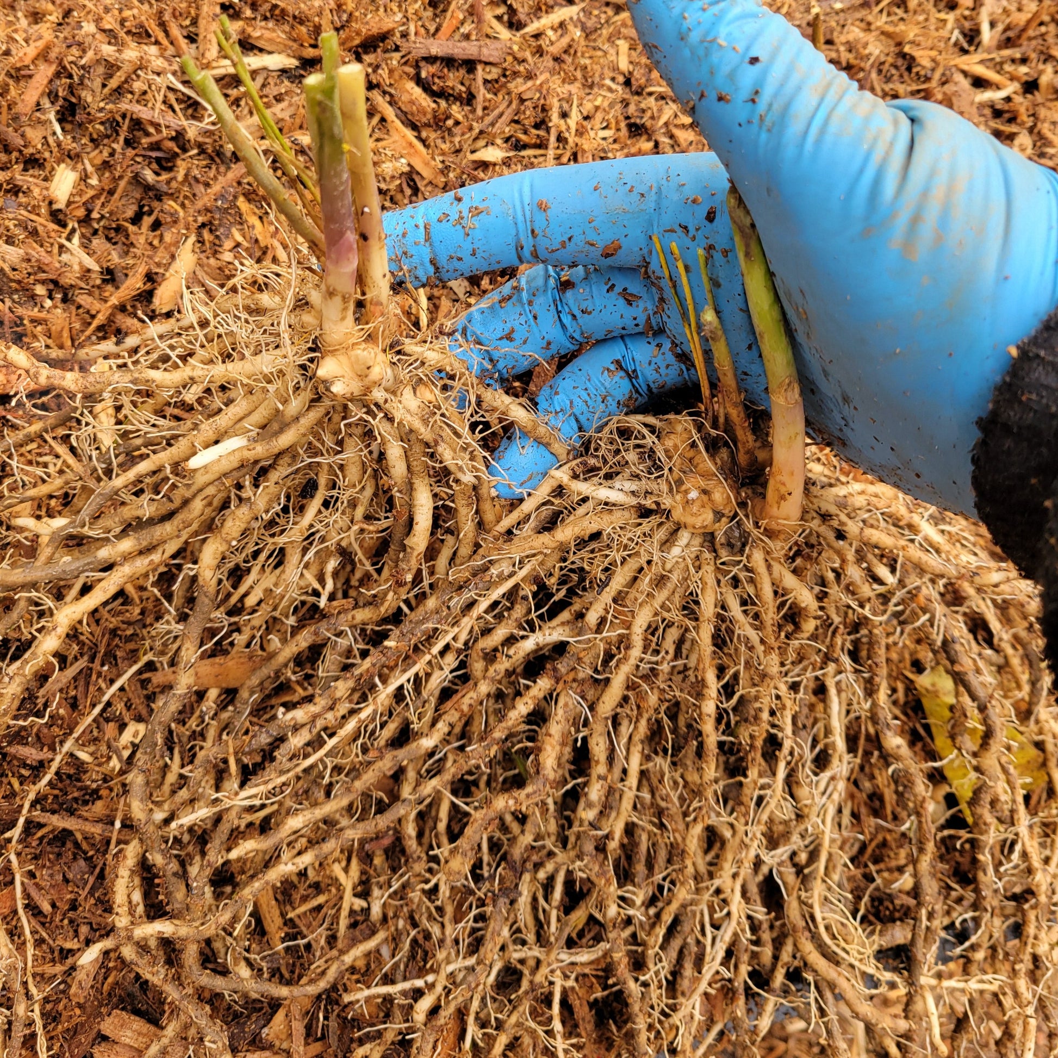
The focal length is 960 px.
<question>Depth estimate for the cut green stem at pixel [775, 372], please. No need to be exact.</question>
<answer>The cut green stem at pixel [775, 372] sits about 17 cm away.</answer>
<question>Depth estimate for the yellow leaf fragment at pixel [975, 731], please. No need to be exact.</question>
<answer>The yellow leaf fragment at pixel [975, 731] sits about 22 cm away.</answer>
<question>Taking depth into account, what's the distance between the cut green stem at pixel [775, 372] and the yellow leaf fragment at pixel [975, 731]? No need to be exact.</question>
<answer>11 cm</answer>
